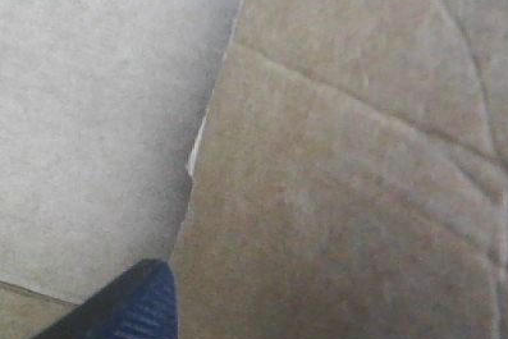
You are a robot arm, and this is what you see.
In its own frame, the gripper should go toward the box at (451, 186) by 0.01 m to the right and 0.03 m up.
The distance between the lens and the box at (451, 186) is 0.10 m.
